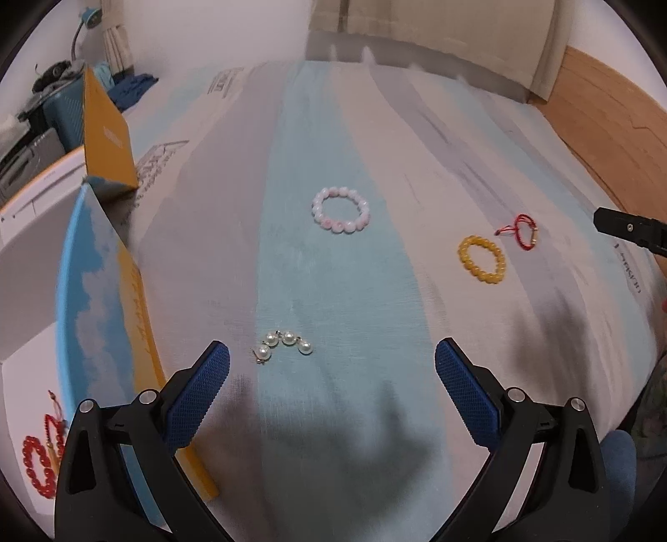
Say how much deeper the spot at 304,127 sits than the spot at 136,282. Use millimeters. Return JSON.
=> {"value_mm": 240}
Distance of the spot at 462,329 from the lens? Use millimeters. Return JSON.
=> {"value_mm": 210}
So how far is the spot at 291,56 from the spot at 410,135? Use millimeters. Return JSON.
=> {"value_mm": 785}
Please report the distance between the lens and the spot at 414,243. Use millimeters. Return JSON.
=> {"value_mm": 265}
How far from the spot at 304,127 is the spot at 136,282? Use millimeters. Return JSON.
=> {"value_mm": 400}
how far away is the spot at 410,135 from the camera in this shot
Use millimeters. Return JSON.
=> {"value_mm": 458}
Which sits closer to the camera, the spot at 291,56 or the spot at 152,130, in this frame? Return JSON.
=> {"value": "spot at 152,130"}
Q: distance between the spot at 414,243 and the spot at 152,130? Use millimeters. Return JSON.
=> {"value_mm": 659}
